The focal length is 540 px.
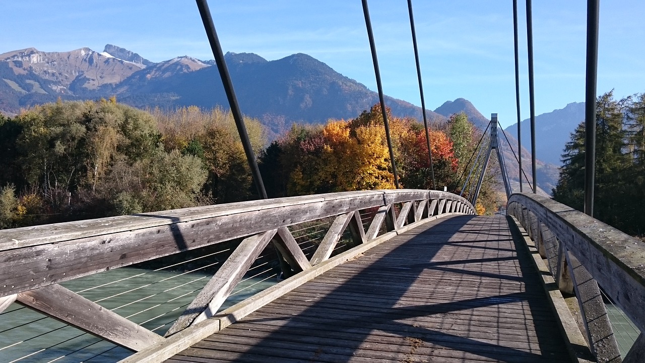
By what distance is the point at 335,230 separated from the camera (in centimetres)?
493

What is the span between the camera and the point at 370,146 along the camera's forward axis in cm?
3581

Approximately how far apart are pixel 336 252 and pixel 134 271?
10685mm

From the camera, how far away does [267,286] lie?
61.5ft

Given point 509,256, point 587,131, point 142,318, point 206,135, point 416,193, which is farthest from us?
point 206,135

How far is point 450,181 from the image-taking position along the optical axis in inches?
1636

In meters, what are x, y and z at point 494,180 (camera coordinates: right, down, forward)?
(15.54, -0.07, 48.53)

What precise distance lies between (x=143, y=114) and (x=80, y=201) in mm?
9542

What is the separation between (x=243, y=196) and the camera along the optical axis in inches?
1570

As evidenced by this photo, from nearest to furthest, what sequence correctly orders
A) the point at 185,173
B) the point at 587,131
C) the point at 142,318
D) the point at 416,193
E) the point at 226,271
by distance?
the point at 226,271
the point at 587,131
the point at 416,193
the point at 142,318
the point at 185,173

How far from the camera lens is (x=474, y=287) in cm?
421

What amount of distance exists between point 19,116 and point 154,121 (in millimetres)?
10574

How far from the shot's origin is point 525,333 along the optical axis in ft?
9.73

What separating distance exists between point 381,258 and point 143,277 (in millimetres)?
19791

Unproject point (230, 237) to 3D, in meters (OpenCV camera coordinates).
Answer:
(-0.54, 0.33, 3.14)

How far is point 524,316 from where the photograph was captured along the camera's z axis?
3318 millimetres

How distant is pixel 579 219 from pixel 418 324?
1056 millimetres

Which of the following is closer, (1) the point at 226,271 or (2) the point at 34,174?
(1) the point at 226,271

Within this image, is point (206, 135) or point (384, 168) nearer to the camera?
point (384, 168)

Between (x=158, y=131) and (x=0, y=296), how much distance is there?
4214cm

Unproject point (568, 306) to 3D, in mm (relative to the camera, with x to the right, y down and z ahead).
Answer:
(1586, 804, 3453)

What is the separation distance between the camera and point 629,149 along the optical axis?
34938 millimetres

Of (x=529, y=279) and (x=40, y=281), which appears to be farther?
(x=529, y=279)
